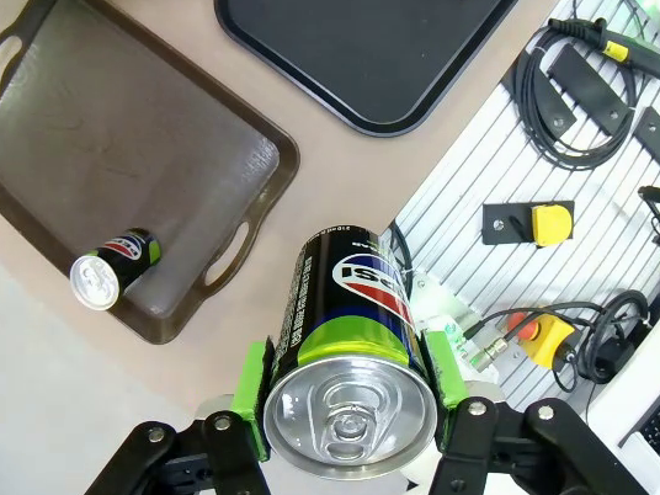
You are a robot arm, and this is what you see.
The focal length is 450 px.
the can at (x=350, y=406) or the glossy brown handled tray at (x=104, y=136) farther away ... the glossy brown handled tray
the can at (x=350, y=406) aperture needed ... 0.04 metres
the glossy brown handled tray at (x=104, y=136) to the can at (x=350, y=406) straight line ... 0.45 metres
